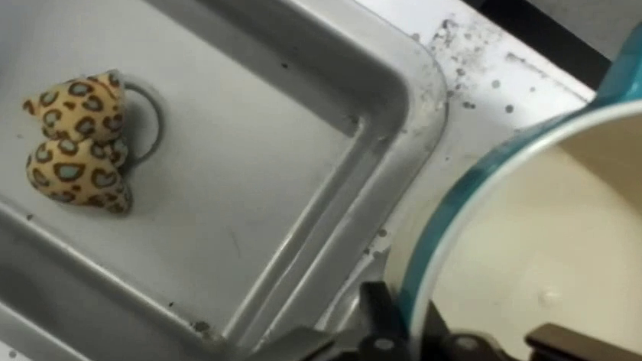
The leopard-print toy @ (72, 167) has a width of 1.2 inches.
